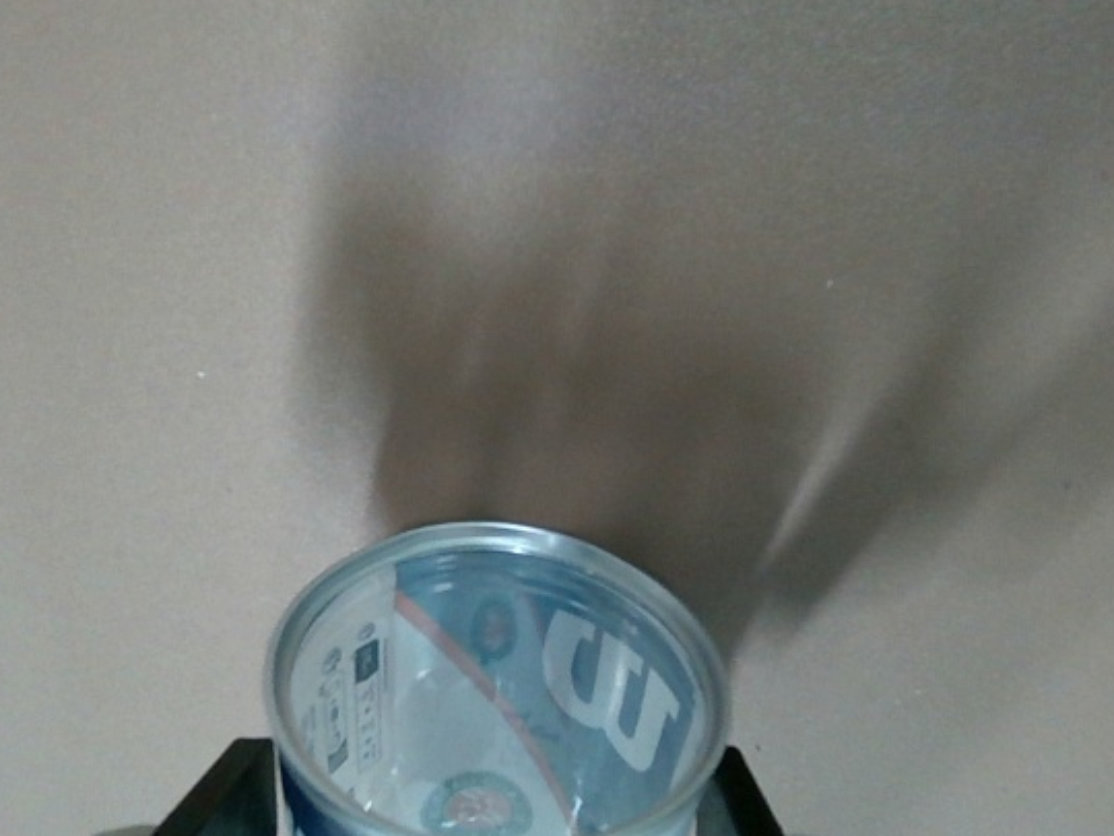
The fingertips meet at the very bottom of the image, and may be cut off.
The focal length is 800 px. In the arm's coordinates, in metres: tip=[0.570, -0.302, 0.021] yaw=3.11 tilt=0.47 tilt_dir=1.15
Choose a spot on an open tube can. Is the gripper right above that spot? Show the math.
Open tube can: pixel (489, 766)
Spot straight below the gripper: (494, 771)
Offset right in the picture ≈ -0.001 m
Offset up in the picture ≈ 0.001 m
Picture right, in the arm's axes = (cos(yaw), sin(yaw)) = (cos(3.11), sin(3.11)) = (-1.000, 0.032)
Picture up, in the arm's axes = (-sin(yaw), cos(yaw)) = (-0.032, -1.000)
Move = offset right · picture right + offset up · picture up = -0.001 · (-1.000, 0.032) + 0.001 · (-0.032, -1.000) = (0.001, -0.001) m
New position = tip + move = (0.570, -0.302) + (0.001, -0.001) = (0.571, -0.303) m
Length of the move = √(0.001² + (-0.001)²) = 0.001 m
Lined up (within 0.02 m)? 0.001 < 0.02, so yes
